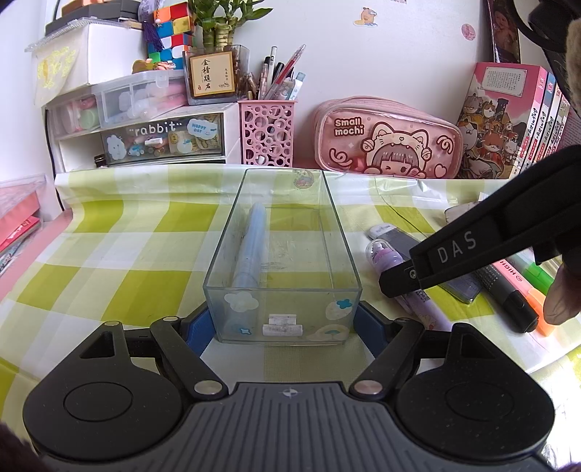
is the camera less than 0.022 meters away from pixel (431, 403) Nope.
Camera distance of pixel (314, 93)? Roughly 0.366 meters.
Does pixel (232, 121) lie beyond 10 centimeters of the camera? Yep.
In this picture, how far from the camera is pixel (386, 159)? Roughly 0.334 meters.
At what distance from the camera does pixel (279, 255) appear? Roughly 0.212 meters.
